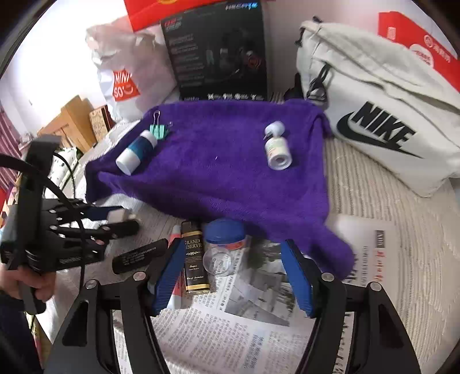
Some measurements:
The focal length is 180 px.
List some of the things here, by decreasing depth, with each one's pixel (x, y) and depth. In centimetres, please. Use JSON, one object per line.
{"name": "purple towel", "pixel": [212, 164], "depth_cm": 23.7}
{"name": "small white bottle", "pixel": [279, 157], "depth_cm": 20.4}
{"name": "black and gold box", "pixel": [196, 281], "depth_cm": 14.7}
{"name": "clear jar with blue lid", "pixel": [222, 236], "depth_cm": 14.6}
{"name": "newspaper", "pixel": [251, 321], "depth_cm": 12.7}

